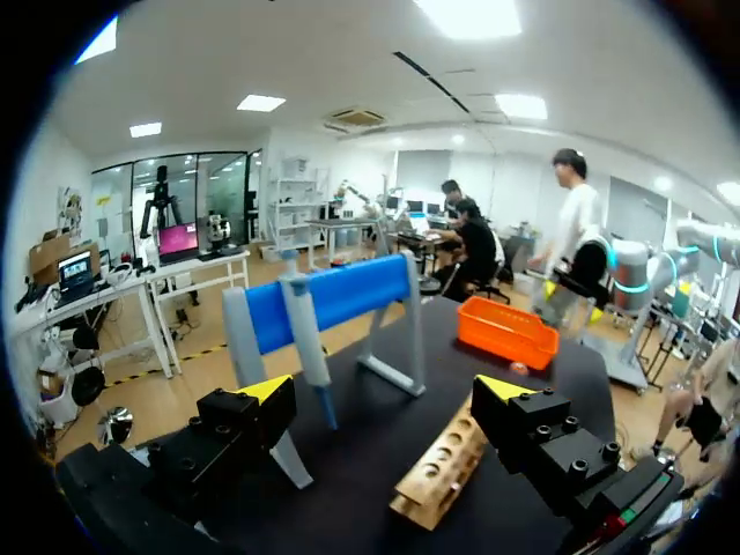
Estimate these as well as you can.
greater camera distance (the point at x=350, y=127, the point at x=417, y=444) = The point at x=350, y=127.
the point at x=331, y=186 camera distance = 4.98 metres.
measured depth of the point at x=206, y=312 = 2.11 metres.
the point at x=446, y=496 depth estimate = 0.21 metres.
